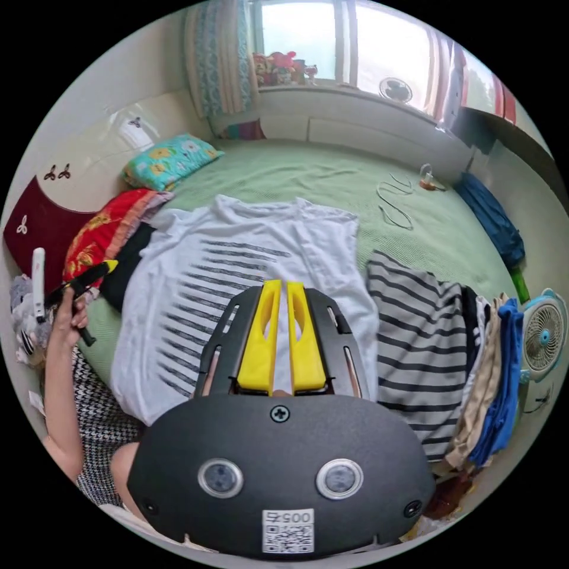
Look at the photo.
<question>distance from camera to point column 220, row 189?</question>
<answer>0.534 m.</answer>
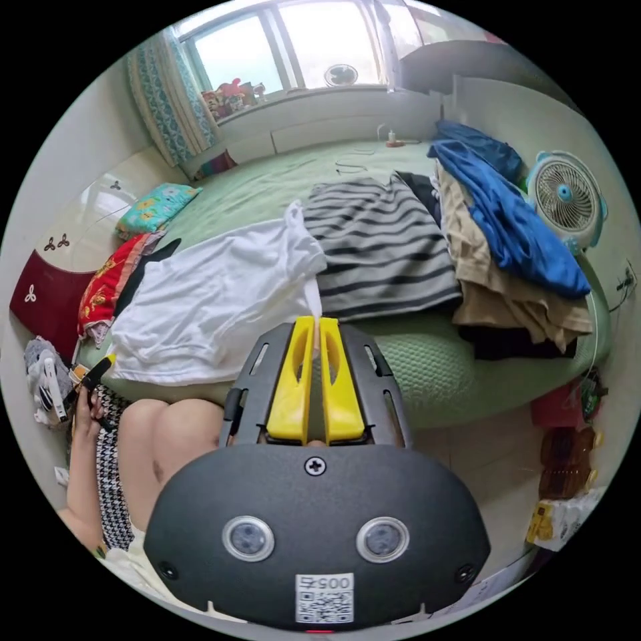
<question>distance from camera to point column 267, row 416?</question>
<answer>0.063 m.</answer>
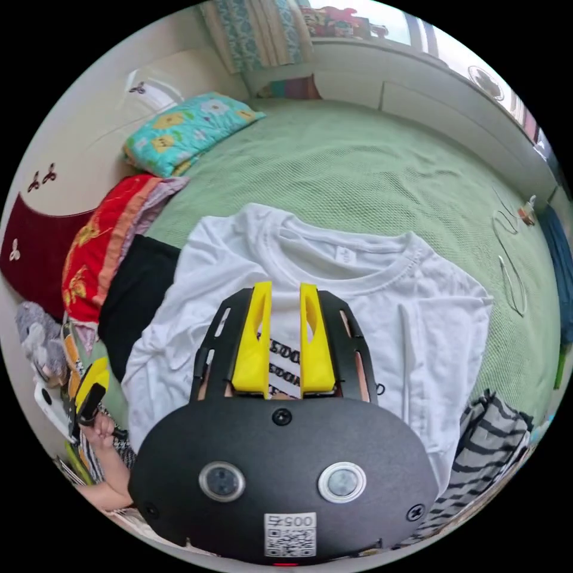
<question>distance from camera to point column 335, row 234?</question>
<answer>0.220 m.</answer>
